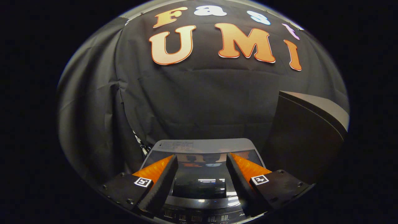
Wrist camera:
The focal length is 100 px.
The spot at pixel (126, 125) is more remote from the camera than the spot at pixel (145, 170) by 55.3 cm.
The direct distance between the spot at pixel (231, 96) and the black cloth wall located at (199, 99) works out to 20.9 cm.
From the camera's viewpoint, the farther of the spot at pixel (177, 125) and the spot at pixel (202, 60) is the spot at pixel (177, 125).
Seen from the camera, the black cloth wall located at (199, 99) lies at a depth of 64.3 cm.
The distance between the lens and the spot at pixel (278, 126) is 25.7 cm.
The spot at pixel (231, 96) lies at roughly 60.8 cm from the camera.
